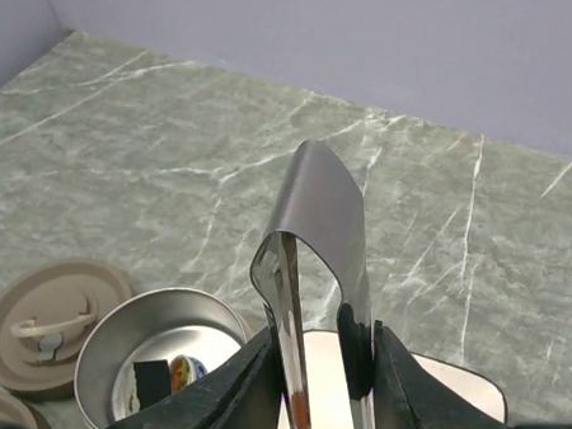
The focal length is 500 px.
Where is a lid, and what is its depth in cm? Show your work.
Pixel: (33, 333)
Edges: (8, 388), (86, 259)
Span in the image = √((86 − 8)² + (388 − 259)²) = 151 px
Actual span ≈ 11.3 cm
Distance from the camera = focal length × actual span / span in the image = 500 × 11.3 / 151 = 37.4 cm
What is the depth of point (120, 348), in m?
0.349
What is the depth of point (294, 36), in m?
0.523
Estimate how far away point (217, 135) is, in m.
0.517
